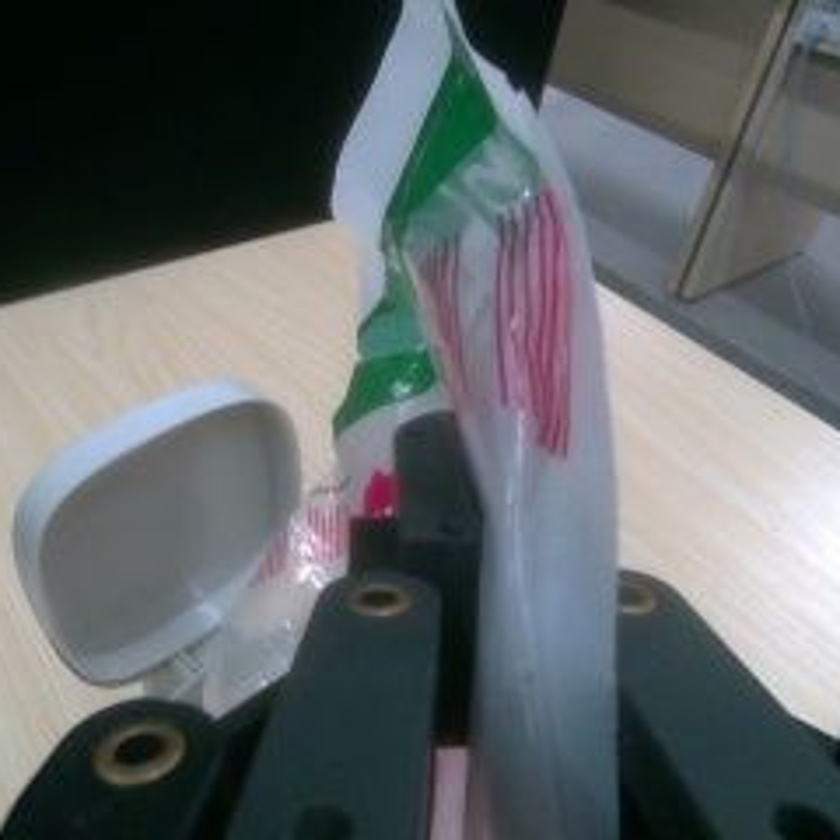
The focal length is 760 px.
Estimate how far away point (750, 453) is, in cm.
46.4
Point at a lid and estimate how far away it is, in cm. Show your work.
Pixel: (155, 509)
Endpoints: (31, 601), (296, 450)
Size in the image = √((296 − 31)² + (601 − 450)²) = 305 px
True size ≈ 7.4 cm
Depth = focal length × true size ÷ size in the image = 760 × 7.4 ÷ 305 = 18.4 cm
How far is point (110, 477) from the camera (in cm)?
16.4
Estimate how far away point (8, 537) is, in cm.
36.3
